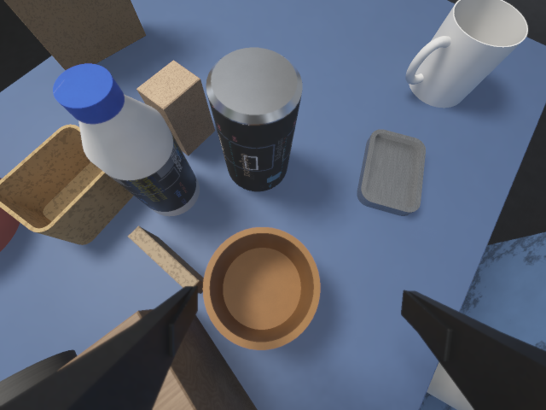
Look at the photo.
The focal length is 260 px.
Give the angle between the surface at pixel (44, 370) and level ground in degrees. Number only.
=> 59
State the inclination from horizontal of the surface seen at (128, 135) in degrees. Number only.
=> 63
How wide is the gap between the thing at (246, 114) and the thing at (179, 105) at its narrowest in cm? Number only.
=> 3.4
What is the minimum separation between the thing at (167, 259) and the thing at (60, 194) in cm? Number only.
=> 5.0
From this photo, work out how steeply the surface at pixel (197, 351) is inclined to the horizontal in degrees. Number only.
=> 90
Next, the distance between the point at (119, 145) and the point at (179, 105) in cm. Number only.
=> 8.8
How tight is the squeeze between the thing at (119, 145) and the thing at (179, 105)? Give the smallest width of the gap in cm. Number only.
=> 1.5
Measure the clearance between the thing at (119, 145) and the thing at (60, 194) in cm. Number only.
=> 0.6
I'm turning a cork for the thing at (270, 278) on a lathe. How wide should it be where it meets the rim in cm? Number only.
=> 7.5
